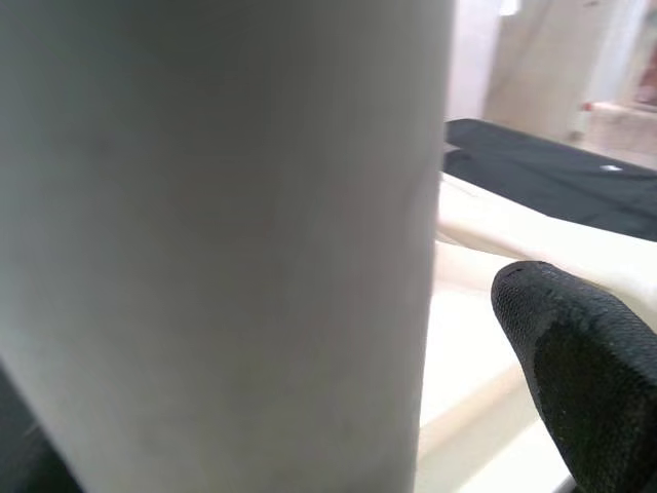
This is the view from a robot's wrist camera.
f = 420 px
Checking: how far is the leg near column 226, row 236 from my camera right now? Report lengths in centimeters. 5.6 centimeters
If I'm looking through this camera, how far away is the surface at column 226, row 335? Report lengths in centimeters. 6.0 centimeters
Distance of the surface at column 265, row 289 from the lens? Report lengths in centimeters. 6.0 centimeters
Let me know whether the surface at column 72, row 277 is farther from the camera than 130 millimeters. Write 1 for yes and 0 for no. 0
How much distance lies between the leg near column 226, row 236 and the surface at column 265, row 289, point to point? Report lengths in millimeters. 10 millimeters
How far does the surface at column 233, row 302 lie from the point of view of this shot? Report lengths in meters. 0.059 meters
